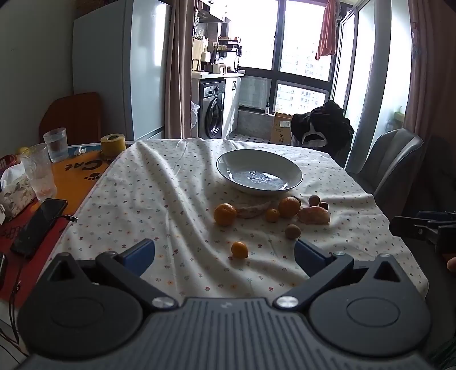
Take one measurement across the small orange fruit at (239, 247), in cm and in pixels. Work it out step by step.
True size ~ 2.7 cm
Edges: (239, 241), (239, 259)
Size in the image = 259 - 241 = 18 px
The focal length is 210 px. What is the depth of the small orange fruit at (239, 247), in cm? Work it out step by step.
Depth = focal length * true size / size in the image = 210 * 2.7 / 18 = 31.5 cm
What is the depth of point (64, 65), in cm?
85.8
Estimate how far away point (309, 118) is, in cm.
132.4
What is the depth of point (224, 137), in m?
2.599
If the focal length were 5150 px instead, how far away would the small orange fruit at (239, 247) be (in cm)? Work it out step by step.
Depth = focal length * true size / size in the image = 5150 * 2.7 / 18 = 772.5 cm
